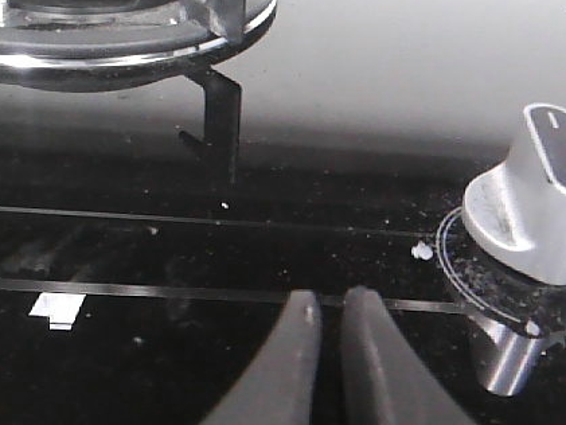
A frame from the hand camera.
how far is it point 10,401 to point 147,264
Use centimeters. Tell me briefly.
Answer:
Straight-line distance, point 10,401 to point 147,264: 4.8cm.
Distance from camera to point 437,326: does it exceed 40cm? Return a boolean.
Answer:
false
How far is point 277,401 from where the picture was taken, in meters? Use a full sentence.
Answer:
In camera coordinates, point 277,401 has a depth of 0.080m.
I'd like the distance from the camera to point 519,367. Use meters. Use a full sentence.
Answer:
Along the camera's viewing axis, point 519,367 is 0.165m out.
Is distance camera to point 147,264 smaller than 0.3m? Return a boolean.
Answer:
true
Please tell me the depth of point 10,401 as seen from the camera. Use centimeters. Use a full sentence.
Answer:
The distance from the camera to point 10,401 is 15.1cm.
